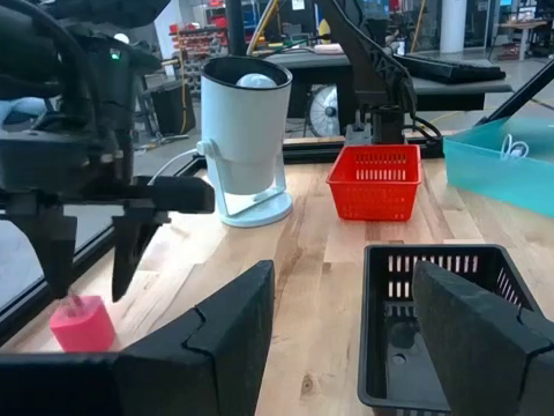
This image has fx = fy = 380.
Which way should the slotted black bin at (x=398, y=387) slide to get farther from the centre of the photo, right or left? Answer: Right
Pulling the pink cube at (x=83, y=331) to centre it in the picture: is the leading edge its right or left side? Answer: Right
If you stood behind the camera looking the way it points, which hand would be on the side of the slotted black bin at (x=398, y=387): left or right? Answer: Right
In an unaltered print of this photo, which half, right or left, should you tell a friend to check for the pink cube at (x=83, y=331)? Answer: Left
